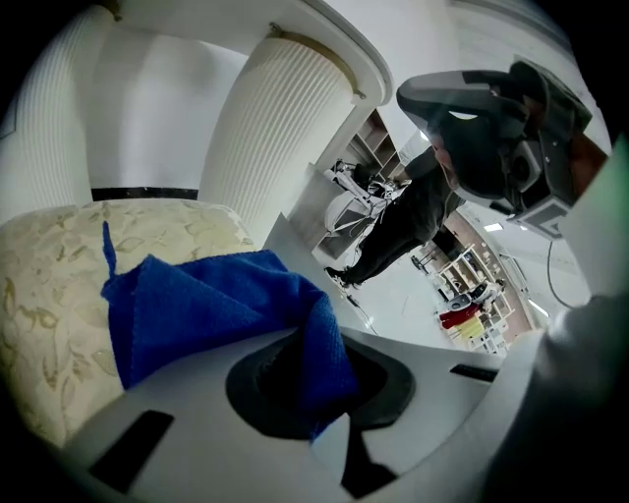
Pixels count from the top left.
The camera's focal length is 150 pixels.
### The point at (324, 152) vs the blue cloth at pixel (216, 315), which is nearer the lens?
blue cloth at pixel (216, 315)

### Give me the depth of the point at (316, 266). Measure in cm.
91.3

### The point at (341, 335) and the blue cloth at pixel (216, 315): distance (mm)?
92

